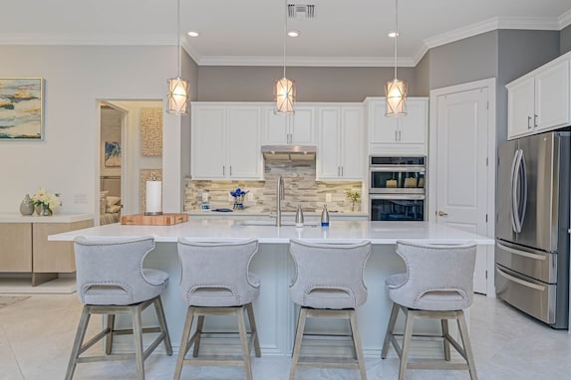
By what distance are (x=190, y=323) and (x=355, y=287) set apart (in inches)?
38.2

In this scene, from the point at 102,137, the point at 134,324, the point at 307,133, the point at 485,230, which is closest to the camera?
the point at 134,324

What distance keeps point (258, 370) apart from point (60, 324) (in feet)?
6.64

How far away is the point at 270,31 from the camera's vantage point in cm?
447

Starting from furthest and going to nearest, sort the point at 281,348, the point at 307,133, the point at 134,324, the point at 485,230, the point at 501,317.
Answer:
the point at 307,133, the point at 485,230, the point at 501,317, the point at 281,348, the point at 134,324

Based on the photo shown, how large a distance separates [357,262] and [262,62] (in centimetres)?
409

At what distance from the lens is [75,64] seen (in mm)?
4758

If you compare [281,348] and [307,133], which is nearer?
[281,348]

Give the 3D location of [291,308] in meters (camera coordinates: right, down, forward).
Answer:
(0.04, 0.83, 2.68)

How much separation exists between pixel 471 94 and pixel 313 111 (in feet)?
6.31

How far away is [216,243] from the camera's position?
7.23 ft

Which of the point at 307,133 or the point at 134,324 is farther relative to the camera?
the point at 307,133

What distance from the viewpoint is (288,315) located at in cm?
270

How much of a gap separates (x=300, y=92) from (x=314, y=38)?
0.96 m

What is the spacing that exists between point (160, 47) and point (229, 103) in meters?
1.09

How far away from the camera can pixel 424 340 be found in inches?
105

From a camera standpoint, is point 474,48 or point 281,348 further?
point 474,48

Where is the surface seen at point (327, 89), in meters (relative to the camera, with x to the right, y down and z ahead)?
(0.61, -1.47, 5.53)

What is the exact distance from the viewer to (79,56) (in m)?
4.76

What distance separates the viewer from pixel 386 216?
4.74m

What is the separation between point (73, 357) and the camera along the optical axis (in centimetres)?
230

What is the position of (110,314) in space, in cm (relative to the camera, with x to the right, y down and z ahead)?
(-115, 82, 253)

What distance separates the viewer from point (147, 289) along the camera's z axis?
2.29 meters
